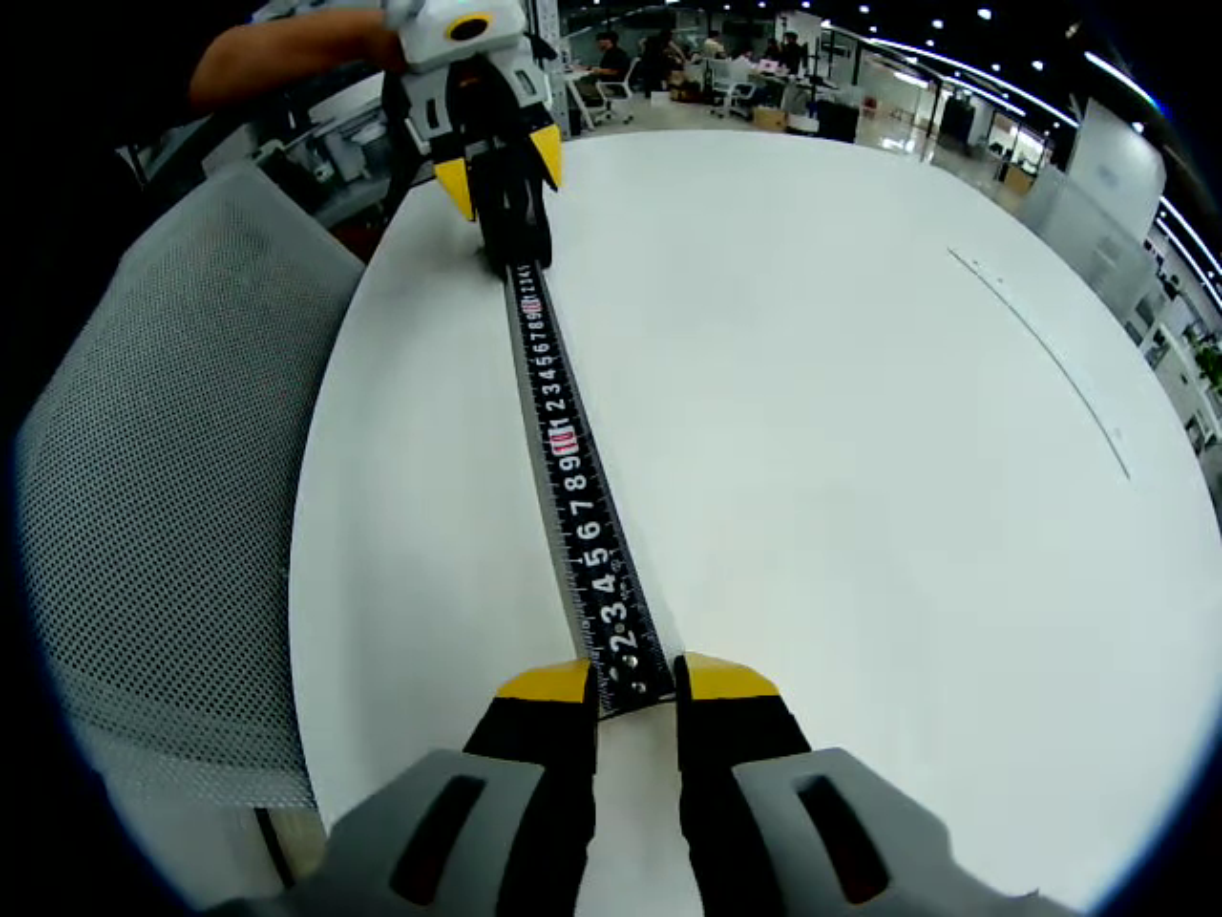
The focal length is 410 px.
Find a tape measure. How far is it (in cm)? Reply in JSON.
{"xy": [600, 587], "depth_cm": 12.9}
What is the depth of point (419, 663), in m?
0.130
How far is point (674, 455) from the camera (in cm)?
17.1
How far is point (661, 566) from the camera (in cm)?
14.7
